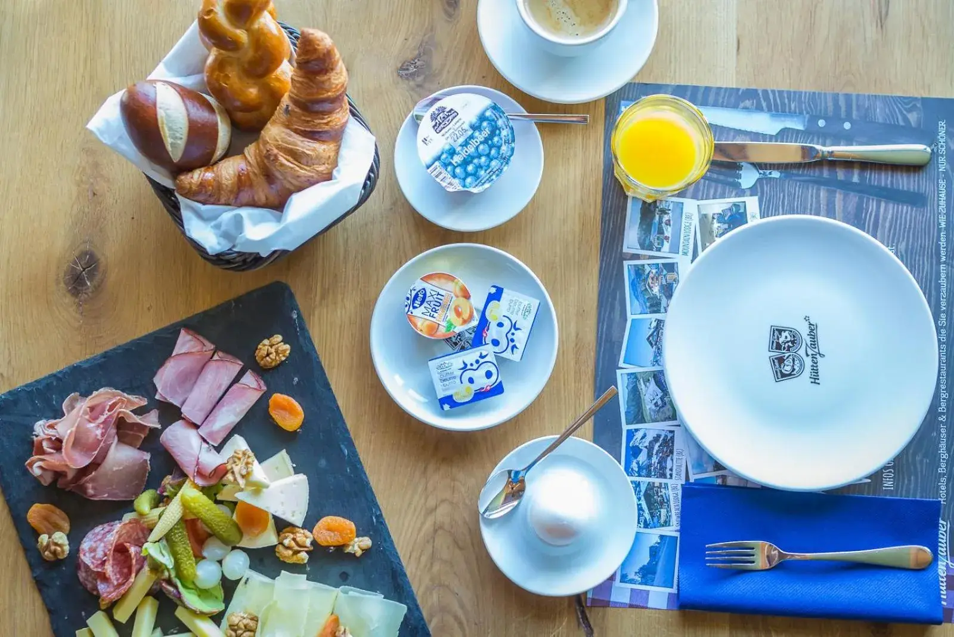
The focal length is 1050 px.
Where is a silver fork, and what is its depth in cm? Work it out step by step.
Location: (775, 556)
Endpoints: (706, 554), (933, 558)
Apparent size = √((933 - 706)² + (558 - 554)²) = 227 px
Physical size ≈ 18.5 cm
Depth = focal length · physical size / apparent size = 1050 · 18.5 / 227 = 85.6 cm
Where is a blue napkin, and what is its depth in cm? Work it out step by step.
Location: (809, 536)
Endpoints: (680, 539), (937, 566)
Apparent size = √((937 - 680)² + (566 - 539)²) = 258 px
Physical size ≈ 21.2 cm
Depth = focal length · physical size / apparent size = 1050 · 21.2 / 258 = 86.3 cm
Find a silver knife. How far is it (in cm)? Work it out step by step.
Location: (820, 153)
Endpoints: (715, 153), (930, 154)
Apparent size = √((930 - 715)² + (154 - 153)²) = 215 px
Physical size ≈ 18.0 cm
Depth = focal length · physical size / apparent size = 1050 · 18.0 / 215 = 87.9 cm
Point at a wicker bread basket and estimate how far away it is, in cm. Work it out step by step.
Location: (274, 256)
Endpoints: (195, 250), (369, 130)
Apparent size = √((369 - 195)² + (250 - 130)²) = 211 px
Physical size ≈ 16.2 cm
Depth = focal length · physical size / apparent size = 1050 · 16.2 / 211 = 80.6 cm
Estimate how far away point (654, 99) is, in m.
0.860
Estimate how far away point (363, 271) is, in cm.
88.0
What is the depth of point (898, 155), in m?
0.877
